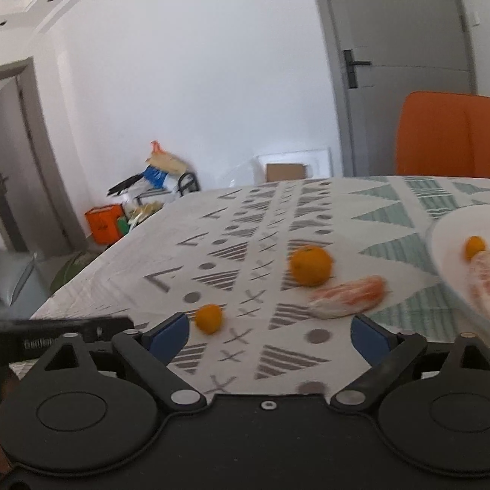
**Horizontally in the image, is the white round plate seen at x=446, y=234 on the left or the right of the larger orange mandarin?**
right

**Consider the white round plate seen at x=446, y=234. Is the peeled pinkish citrus segment to its right or its left in the image?**
left

**Is the larger orange mandarin too wide to be grasped by fingers that can open only to 0.02 m?**
yes

**In image coordinates, is the peeled pinkish citrus segment located right or left of the small orange kumquat-sized fruit seen at x=209, y=319?**
right

**Assuming the small orange kumquat-sized fruit seen at x=209, y=319 stays put, should the white round plate seen at x=446, y=234 be carried down or up in the picture to reach it?**
down

